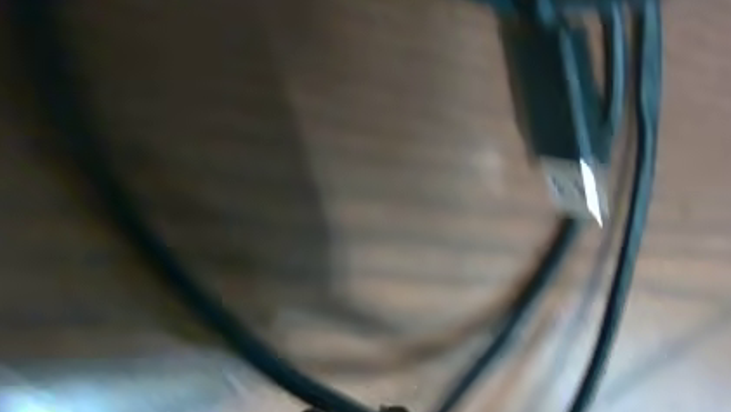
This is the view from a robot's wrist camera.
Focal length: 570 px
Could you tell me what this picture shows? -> A blurry close-up shows black cables and a dark USB-style plug with a shiny metal end in front of a brownish surface.
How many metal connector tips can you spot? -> There is one metal connector tip.
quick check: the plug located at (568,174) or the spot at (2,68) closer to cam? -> spot at (2,68)
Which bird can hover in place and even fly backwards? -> The hummingbird can hover and fly backwards.
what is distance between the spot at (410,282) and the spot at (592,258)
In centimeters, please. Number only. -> 6.5
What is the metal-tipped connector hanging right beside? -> A black cable
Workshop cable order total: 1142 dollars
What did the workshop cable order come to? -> 1142 dollars
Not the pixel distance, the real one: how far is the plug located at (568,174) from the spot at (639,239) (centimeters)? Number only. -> 5.0
